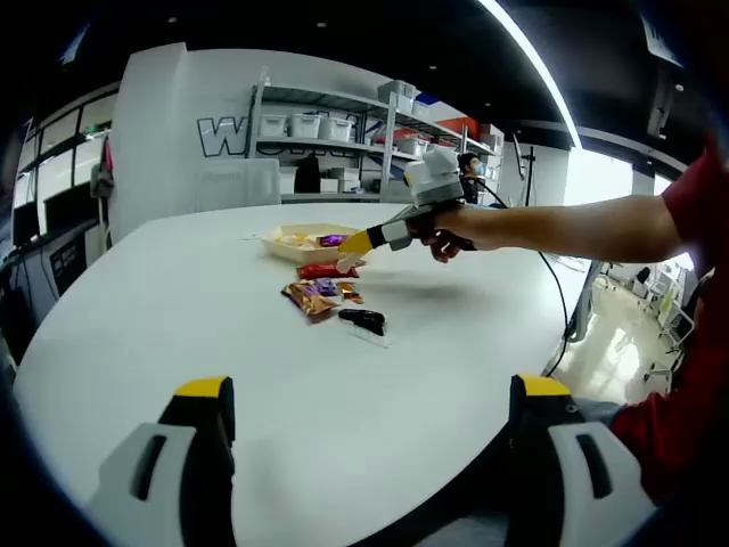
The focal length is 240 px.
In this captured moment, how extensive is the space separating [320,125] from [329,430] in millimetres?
2466

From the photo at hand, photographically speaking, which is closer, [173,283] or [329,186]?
[173,283]

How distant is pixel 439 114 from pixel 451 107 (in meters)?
0.45

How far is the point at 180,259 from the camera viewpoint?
36.7cm

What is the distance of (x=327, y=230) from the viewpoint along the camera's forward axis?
0.55 m

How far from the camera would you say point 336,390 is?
166mm

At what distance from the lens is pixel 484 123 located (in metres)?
3.92

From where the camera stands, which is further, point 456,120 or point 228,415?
point 456,120

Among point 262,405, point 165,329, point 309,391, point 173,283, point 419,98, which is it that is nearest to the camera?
point 262,405

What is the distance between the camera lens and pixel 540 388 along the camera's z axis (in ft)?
0.26

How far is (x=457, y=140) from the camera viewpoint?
11.294 feet

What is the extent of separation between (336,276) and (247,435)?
0.868 feet

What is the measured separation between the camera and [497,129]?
4031 mm

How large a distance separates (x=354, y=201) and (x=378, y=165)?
2.397ft

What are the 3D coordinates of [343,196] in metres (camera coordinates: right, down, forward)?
(-0.258, -0.796, 2.376)

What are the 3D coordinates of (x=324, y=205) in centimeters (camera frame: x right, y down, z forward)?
(-21.6, -33.2, 112.3)

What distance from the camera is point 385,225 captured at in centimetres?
30.3
